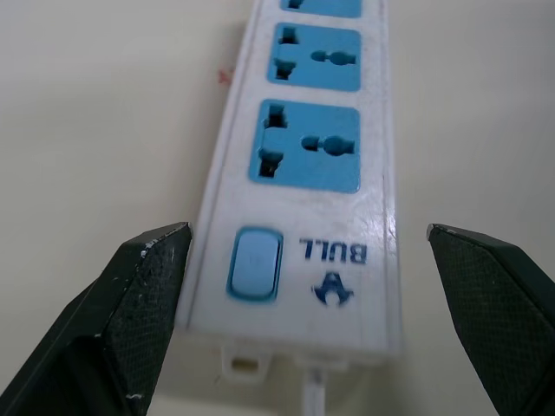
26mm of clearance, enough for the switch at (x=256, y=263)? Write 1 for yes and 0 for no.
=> 1
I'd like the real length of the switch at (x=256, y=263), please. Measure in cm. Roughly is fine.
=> In the real world, the longest dimension of the switch at (x=256, y=263) is about 2cm.
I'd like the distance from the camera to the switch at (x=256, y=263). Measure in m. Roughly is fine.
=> Seen from the camera, the switch at (x=256, y=263) lies at a depth of 0.08m.
